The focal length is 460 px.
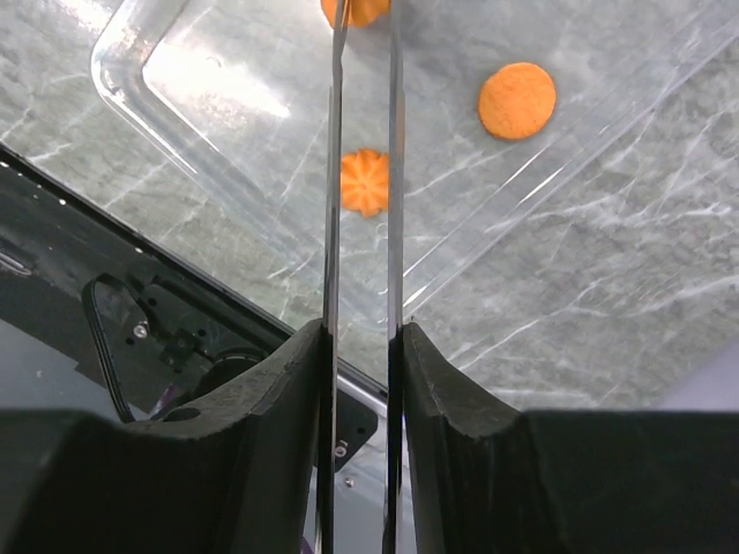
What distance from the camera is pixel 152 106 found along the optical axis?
0.911 feet

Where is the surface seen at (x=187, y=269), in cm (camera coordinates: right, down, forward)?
(-13.4, -0.4, 31.9)

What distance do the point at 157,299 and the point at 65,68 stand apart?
154mm

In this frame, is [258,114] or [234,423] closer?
[234,423]

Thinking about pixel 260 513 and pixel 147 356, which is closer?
pixel 260 513

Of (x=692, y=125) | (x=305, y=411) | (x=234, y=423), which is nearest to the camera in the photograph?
(x=234, y=423)

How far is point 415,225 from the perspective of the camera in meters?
0.297

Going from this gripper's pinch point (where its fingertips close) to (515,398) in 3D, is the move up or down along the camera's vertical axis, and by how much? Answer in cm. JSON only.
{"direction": "down", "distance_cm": 7.6}

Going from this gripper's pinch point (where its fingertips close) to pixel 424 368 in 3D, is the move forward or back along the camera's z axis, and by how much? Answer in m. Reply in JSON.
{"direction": "back", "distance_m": 0.049}

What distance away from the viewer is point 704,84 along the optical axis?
0.257 m

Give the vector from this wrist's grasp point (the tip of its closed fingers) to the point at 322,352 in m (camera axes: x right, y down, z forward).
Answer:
(-0.010, 0.004, -0.021)

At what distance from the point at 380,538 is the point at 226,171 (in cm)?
34.2

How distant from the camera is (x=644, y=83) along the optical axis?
25.8 cm

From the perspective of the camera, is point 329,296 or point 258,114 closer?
point 258,114

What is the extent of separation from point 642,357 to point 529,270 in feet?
0.364

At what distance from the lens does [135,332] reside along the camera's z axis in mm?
331

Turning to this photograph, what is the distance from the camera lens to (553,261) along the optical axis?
30.1cm

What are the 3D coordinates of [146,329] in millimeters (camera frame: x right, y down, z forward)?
(-169, 40, 330)

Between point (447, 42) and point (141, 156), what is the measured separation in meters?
0.202

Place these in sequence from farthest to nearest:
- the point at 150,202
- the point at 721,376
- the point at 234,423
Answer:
the point at 721,376
the point at 150,202
the point at 234,423

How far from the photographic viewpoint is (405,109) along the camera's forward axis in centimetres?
27.0

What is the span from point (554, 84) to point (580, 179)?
0.059 meters

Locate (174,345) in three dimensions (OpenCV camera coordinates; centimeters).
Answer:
(-15.0, 5.3, 33.4)

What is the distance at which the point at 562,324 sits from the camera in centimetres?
31.8

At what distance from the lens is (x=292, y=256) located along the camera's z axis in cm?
31.0

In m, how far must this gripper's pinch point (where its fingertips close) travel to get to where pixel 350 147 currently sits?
0.163

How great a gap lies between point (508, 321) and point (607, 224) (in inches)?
3.57
